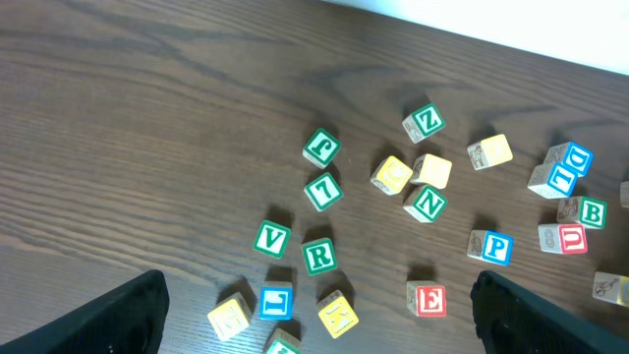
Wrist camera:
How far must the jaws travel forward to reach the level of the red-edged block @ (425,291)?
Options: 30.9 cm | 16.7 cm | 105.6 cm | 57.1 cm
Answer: 16.7 cm
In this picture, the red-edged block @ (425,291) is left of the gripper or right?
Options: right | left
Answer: right
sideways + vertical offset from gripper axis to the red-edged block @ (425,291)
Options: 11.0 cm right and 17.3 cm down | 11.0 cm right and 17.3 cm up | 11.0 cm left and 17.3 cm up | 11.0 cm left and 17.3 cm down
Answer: 11.0 cm right and 17.3 cm down
